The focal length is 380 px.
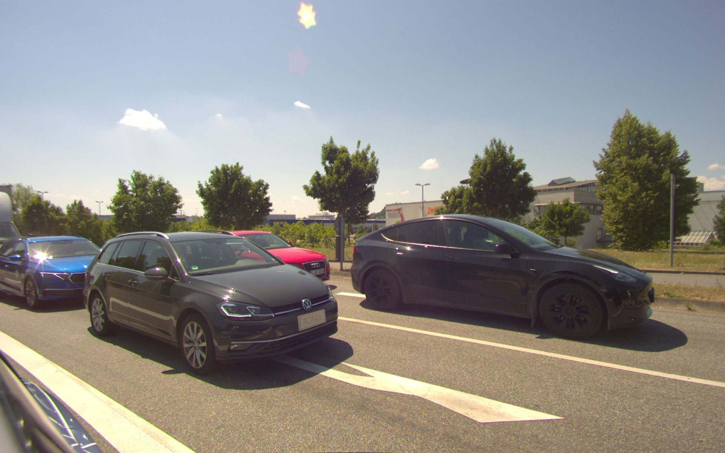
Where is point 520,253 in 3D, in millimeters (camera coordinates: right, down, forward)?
(2266, 377, 5204)

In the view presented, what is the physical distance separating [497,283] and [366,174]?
73.5ft

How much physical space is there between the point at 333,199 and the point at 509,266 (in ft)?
76.6

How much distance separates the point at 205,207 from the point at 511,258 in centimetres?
3677

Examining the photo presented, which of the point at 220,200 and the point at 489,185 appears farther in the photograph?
the point at 220,200

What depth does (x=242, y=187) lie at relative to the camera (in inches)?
1435

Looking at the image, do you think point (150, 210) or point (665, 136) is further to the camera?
point (150, 210)

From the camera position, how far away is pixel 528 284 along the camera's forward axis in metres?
5.05

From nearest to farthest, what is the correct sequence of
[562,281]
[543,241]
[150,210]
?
[562,281]
[543,241]
[150,210]

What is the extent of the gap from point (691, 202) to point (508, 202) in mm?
10334

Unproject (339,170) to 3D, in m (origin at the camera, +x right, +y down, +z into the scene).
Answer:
(-1.26, -3.85, 27.00)

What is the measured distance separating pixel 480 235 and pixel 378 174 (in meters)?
22.5

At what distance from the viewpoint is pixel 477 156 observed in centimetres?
2933

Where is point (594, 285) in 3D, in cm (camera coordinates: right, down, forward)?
(304, 75, 482)

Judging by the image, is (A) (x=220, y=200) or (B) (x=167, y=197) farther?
(B) (x=167, y=197)

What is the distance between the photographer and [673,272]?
12044 millimetres

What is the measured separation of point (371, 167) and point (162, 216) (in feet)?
81.2

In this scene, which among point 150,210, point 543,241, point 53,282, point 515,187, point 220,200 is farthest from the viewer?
point 150,210

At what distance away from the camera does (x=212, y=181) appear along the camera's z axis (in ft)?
120

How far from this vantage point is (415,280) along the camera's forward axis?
19.9 feet

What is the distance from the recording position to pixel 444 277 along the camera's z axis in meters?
5.76

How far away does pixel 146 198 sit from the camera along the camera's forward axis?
39.4m

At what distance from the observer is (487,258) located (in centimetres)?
550
